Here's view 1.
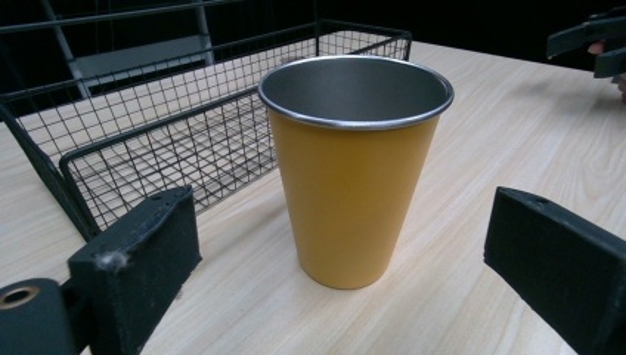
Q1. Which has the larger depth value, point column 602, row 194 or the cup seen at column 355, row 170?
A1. Point column 602, row 194, by depth.

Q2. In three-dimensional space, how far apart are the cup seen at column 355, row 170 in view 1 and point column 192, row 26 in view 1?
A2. It comes to 2.398 metres.

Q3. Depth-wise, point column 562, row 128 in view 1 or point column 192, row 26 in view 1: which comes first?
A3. Point column 562, row 128 in view 1 sits closer.

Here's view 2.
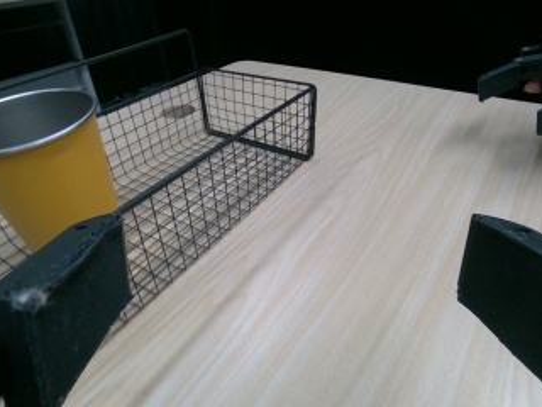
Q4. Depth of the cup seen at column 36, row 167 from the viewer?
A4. Roughly 0.190 metres.

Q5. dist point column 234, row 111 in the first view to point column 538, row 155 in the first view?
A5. Around 0.328 metres, point to point.

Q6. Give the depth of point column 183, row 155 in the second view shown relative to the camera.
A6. Estimated at 0.406 metres.

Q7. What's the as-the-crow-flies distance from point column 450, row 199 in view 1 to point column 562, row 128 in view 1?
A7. Just about 0.195 metres.

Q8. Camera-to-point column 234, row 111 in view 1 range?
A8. Estimated at 0.392 metres.

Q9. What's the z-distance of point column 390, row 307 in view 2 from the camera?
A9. About 0.234 metres from the camera.

